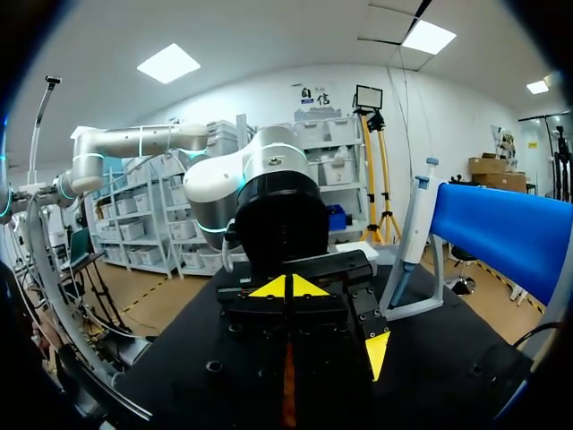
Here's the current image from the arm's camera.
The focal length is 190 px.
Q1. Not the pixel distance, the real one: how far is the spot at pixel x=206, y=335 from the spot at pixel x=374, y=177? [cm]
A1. 232.6 cm

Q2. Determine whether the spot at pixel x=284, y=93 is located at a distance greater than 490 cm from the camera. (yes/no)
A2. no

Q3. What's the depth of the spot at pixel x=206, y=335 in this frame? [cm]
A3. 31.1 cm

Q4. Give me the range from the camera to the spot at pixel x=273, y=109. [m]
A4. 2.194 m

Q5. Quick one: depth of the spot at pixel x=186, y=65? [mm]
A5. 1476 mm

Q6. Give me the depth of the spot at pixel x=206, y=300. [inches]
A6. 17.7 in

